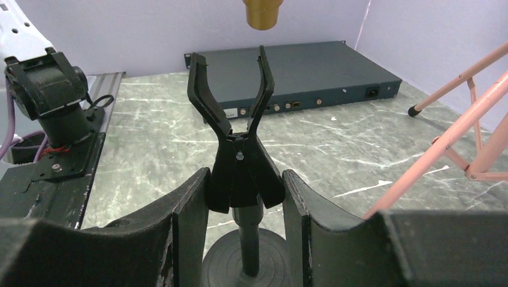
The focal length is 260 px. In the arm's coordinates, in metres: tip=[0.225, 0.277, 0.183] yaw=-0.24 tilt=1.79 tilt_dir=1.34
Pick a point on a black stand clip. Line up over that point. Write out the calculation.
Black stand clip: pixel (242, 167)
Where the gripper would land: below the image
Offset right in the image: about -0.002 m
Offset up in the image: about -0.016 m (measured in the arm's xy plane; from this camera angle, the point appears above the landing spot)
Image right, in the arm's axes = (cos(yaw), sin(yaw)) = (cos(-0.24), sin(-0.24)) = (0.971, -0.238)
Image up, in the arm's axes = (-sin(yaw), cos(yaw)) = (0.238, 0.971)
Move = offset right * image right + offset up * image up = -0.002 * (0.971, -0.238) + (-0.016) * (0.238, 0.971) = (-0.006, -0.015) m
New position = tip + move = (0.225, 0.277) + (-0.006, -0.015) = (0.219, 0.262) m
Distance to move = sqrt((-0.006)^2 + (-0.015)^2) = 0.016 m
Lined up already (within 0.02 m)? 0.016 < 0.02, so yes
